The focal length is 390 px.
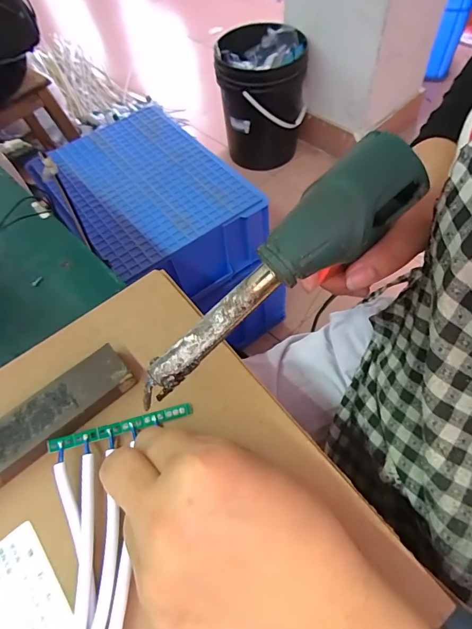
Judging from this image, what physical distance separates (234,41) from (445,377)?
5.507 ft

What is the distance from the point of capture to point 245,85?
136.0cm

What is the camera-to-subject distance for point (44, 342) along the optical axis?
0.267 meters

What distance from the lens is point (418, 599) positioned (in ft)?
0.598

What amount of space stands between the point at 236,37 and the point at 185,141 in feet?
2.782

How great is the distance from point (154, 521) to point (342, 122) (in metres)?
1.741

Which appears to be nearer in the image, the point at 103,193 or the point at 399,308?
the point at 399,308

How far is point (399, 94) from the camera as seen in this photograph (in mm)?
1597

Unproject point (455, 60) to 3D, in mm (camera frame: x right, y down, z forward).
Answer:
(1109, -1283, 1991)

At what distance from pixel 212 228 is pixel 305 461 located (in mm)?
612

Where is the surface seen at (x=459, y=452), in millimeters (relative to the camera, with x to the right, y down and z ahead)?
(117, 73, 207)

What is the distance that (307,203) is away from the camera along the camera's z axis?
19.5 centimetres

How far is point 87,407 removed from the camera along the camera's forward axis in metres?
0.227

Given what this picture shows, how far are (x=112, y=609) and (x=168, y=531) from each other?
8.4 centimetres

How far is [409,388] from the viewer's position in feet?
0.883

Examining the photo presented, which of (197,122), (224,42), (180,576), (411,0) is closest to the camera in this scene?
(180,576)

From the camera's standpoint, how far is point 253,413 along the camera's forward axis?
0.231 meters

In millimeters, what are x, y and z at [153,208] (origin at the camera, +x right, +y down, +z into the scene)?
(-170, -218, 813)

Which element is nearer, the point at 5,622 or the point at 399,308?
the point at 5,622

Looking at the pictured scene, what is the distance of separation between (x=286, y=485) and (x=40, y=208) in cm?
31.8

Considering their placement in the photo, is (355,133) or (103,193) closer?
(103,193)

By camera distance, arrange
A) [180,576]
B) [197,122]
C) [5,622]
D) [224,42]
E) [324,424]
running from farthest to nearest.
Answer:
[197,122] → [224,42] → [324,424] → [5,622] → [180,576]

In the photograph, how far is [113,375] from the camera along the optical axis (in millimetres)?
234
